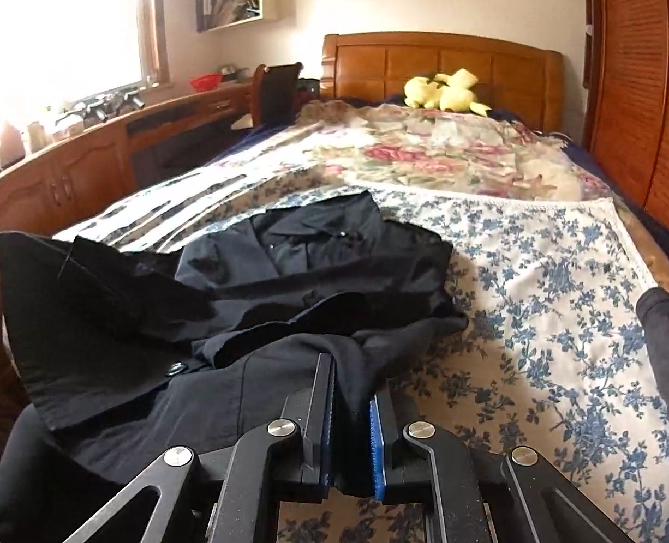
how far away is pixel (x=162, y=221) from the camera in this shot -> About 741 millimeters.
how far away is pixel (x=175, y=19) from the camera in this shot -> About 1568 millimeters.
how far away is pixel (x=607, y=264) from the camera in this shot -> About 458 millimeters.
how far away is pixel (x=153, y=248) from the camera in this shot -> About 621 millimeters.
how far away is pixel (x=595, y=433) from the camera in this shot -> About 234 millimeters.
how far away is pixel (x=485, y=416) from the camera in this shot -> About 289 millimeters.
